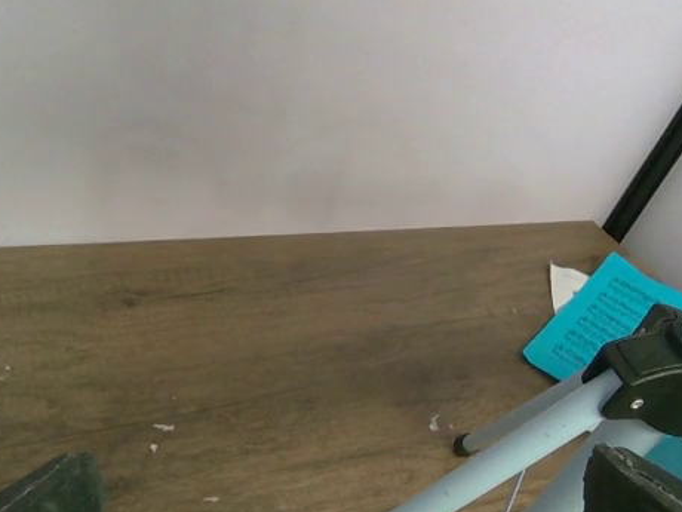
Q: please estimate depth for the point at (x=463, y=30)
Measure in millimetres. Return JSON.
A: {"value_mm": 616}
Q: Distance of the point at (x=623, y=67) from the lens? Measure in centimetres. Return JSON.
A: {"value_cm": 74.9}
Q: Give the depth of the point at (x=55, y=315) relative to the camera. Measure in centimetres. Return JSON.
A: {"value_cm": 50.8}
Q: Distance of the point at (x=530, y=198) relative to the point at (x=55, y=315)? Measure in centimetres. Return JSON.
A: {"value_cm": 63.6}
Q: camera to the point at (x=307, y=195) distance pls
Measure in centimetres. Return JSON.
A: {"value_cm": 67.2}
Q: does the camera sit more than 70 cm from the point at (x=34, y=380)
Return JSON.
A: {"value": false}
